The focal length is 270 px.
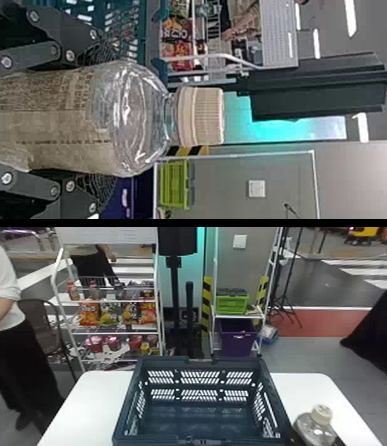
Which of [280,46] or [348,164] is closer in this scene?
[280,46]

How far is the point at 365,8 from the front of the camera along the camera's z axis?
3597mm

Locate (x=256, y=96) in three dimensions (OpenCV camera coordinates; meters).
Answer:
(0.348, -0.069, 1.487)

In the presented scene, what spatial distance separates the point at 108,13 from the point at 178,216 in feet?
6.40

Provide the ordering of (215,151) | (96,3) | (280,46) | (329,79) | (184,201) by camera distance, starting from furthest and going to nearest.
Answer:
(215,151)
(184,201)
(280,46)
(329,79)
(96,3)

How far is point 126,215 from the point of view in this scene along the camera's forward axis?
1.71 m

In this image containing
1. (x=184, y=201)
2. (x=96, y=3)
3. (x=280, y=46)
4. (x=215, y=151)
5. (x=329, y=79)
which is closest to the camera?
(x=96, y=3)

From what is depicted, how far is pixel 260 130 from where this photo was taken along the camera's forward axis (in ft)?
7.12

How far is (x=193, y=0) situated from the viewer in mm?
1431

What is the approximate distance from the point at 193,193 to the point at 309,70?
125.8 cm

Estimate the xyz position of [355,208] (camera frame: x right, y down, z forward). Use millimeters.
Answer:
(1179, 723, 1865)

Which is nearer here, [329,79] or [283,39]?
[329,79]

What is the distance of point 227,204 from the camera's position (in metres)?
2.10

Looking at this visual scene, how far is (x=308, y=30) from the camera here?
6.17 meters

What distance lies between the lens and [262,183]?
2068 mm

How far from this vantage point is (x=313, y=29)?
609.1 cm

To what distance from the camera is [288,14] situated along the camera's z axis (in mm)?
1552

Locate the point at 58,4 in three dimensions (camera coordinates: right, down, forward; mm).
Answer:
(-285, -223, 605)

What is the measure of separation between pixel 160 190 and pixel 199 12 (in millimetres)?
1230

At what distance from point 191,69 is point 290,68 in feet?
1.89

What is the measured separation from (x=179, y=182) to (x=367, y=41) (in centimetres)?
318.4

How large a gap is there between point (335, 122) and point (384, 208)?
0.71 meters
